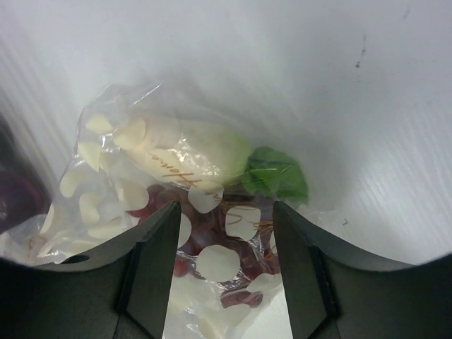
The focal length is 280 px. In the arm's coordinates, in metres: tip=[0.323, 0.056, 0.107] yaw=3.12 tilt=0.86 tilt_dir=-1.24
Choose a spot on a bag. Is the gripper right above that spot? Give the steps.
Bag: pixel (159, 144)
Going straight down, the gripper lands at: (255, 193)
Gap right in the image ≈ -0.076 m
Gap up in the image ≈ 0.035 m
Image right, in the arm's axes = (cos(yaw), sin(yaw)) = (cos(3.12), sin(3.12)) = (-1.000, 0.022)
Image up, in the arm's axes = (-sin(yaw), cos(yaw)) = (-0.022, -1.000)
Move = gap right · image right + gap up · image up = -0.076 · (-1.000, 0.022) + 0.035 · (-0.022, -1.000) = (0.075, -0.037) m
New position = tip + move = (0.323, 0.056) + (0.075, -0.037) = (0.398, 0.019) m
Length of the move = √(0.075² + (-0.037)²) = 0.084 m
Lined up (within 0.02 m)? 0.084 ≥ 0.02, so no
